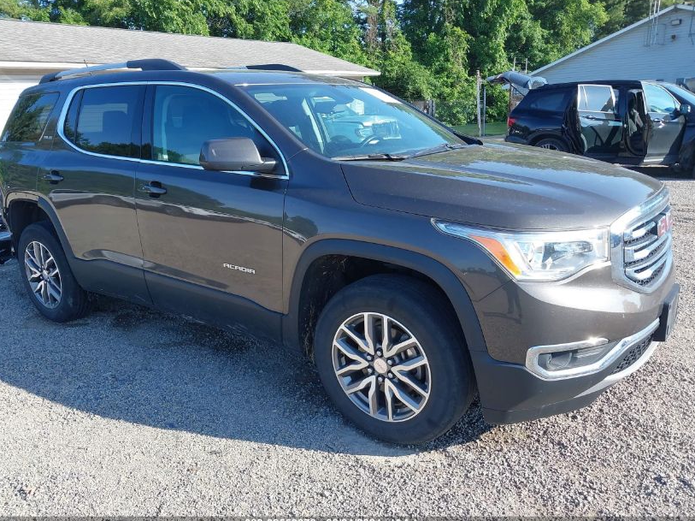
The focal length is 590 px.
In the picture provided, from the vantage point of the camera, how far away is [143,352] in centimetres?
425

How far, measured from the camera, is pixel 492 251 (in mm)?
2519

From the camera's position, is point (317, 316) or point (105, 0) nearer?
point (317, 316)

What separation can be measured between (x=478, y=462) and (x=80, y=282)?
10.7 feet

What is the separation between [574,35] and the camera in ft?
123

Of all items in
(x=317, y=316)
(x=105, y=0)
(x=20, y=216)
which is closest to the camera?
(x=317, y=316)

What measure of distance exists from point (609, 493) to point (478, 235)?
1.27m

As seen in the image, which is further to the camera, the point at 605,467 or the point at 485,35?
the point at 485,35

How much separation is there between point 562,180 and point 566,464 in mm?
1378

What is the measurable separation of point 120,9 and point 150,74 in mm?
25633

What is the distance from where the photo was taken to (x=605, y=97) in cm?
1063

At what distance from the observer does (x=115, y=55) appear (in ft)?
56.7

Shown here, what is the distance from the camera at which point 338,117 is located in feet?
11.9

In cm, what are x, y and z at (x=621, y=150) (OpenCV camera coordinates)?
(485, -194, 1052)

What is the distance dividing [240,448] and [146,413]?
2.36ft

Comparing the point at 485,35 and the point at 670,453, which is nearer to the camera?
the point at 670,453

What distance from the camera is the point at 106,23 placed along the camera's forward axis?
88.0 feet

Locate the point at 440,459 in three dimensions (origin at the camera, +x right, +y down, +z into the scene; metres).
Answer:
(0.46, 0.98, 2.92)

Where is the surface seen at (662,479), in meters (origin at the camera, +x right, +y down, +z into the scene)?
(1.41, 0.98, 2.66)

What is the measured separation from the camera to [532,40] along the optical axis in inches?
1403

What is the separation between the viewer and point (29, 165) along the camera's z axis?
4.66 metres

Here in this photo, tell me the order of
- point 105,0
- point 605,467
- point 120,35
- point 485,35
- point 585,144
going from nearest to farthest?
point 605,467 < point 585,144 < point 120,35 < point 105,0 < point 485,35

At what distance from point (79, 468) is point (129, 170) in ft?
6.20
